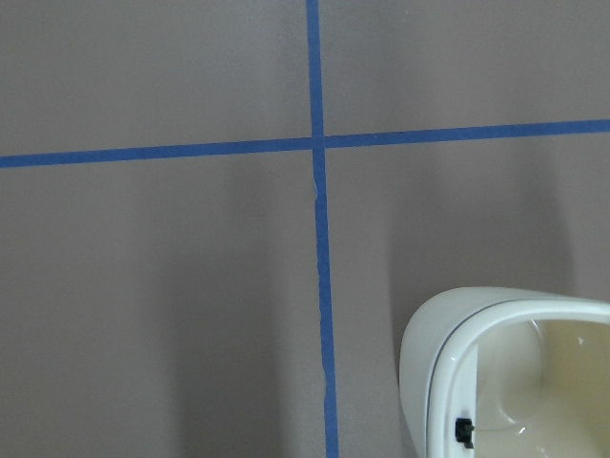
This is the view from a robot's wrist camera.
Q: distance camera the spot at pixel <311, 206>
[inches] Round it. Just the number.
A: 14
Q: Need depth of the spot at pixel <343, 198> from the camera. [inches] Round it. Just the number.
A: 14
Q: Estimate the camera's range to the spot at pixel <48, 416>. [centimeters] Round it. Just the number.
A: 37
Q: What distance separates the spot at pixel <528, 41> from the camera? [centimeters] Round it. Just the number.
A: 36
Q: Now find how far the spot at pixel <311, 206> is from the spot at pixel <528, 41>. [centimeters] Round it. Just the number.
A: 22
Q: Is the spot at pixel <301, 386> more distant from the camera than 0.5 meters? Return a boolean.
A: false
